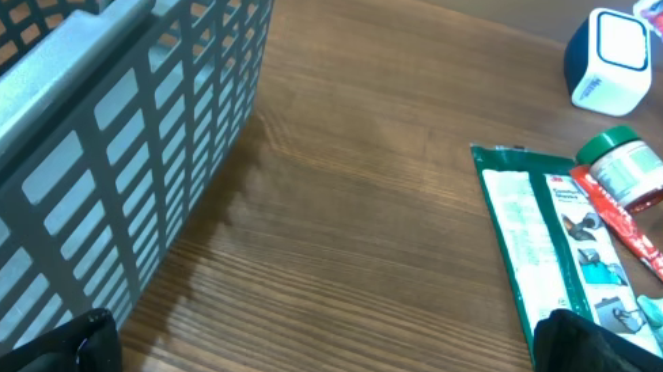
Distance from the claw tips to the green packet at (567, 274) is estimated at 0.400 metres.
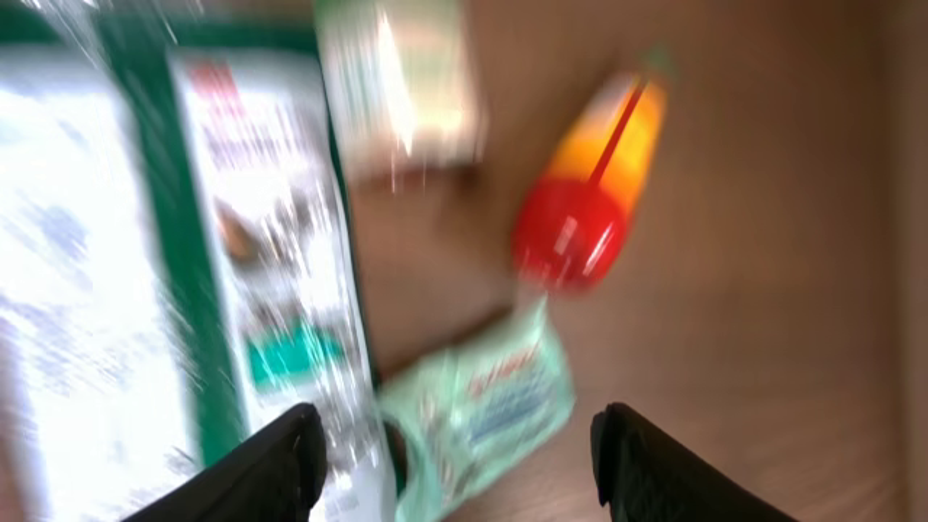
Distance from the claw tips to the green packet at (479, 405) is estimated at 0.140 metres.
